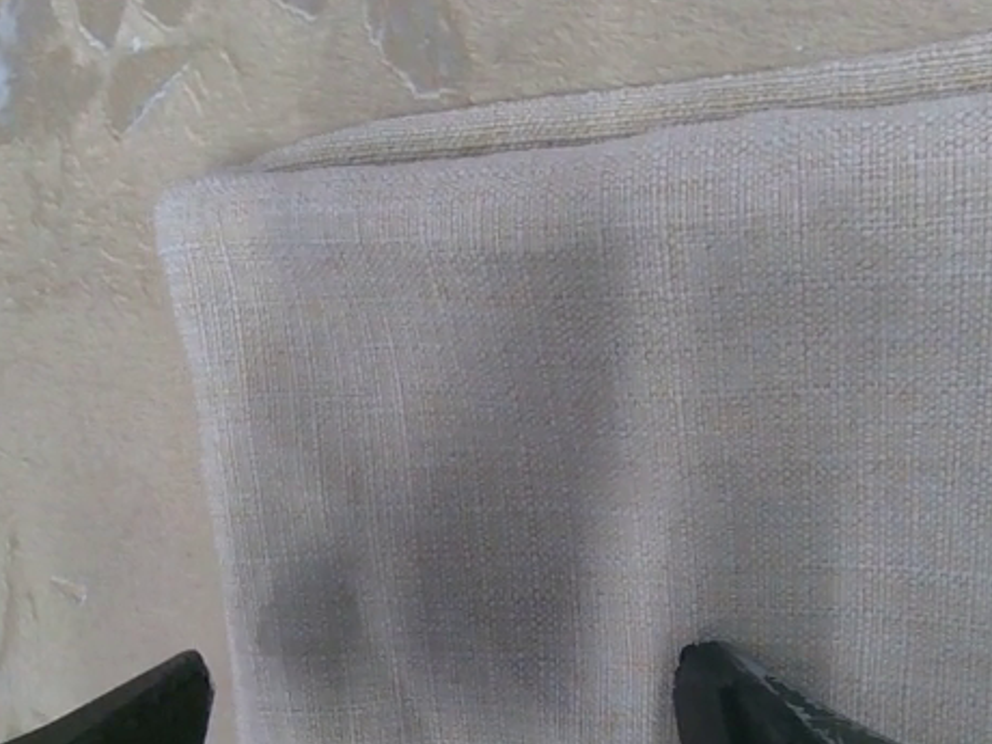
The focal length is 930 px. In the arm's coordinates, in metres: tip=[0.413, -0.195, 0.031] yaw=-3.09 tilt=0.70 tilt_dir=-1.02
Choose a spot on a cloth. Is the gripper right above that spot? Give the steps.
Cloth: pixel (865, 367)
Going straight down, the gripper lands at: (492, 639)
Error right in the image ≈ 0.057 m
Error up in the image ≈ 0.049 m
Image right, in the arm's axes = (cos(yaw), sin(yaw)) = (cos(-3.09), sin(-3.09)) = (-0.999, -0.052)
Image up, in the arm's axes = (-sin(yaw), cos(yaw)) = (0.052, -0.999)
Move = error right × image right + error up × image up = 0.057 × (-0.999, -0.052) + 0.049 × (0.052, -0.999) = (-0.054, -0.052) m
Goal = tip + move = (0.413, -0.195) + (-0.054, -0.052) = (0.359, -0.247) m
Length of the move = √((-0.054)² + (-0.052)²) = 0.075 m
Lined up (within 0.02 m)? 0.075 ≥ 0.02, so no
